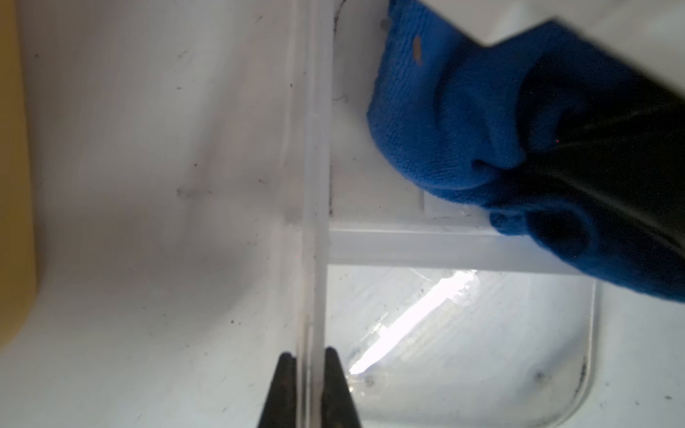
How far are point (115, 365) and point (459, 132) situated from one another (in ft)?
0.528

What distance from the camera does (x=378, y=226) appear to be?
141 mm

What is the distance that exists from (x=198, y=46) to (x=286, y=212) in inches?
2.88

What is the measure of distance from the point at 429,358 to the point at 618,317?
8.3 cm

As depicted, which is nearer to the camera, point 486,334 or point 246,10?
point 246,10

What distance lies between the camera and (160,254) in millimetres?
130

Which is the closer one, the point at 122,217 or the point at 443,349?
the point at 122,217

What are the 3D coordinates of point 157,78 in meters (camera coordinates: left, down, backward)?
(0.075, -0.052, -0.119)

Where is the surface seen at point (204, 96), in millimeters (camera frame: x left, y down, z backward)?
(57, -45, -123)

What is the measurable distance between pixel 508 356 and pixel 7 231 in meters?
0.201

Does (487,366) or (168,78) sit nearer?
(168,78)

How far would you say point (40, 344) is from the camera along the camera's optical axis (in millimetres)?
127

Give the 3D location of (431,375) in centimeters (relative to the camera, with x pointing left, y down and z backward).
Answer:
(-3.6, 6.3, -15.2)

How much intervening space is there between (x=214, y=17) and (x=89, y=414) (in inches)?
6.48

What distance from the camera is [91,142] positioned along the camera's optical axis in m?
0.119

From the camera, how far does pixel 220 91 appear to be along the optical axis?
124mm

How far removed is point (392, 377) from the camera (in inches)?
5.91

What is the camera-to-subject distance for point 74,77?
11.4 cm

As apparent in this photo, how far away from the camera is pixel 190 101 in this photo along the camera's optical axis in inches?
4.82

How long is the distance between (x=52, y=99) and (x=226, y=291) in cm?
10.2

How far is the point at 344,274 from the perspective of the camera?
0.142 metres
